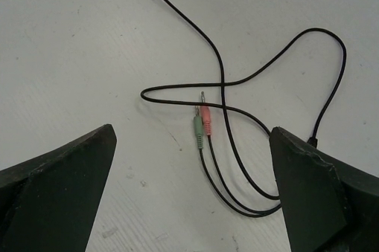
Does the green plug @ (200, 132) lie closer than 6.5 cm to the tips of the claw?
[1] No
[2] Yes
[1] No
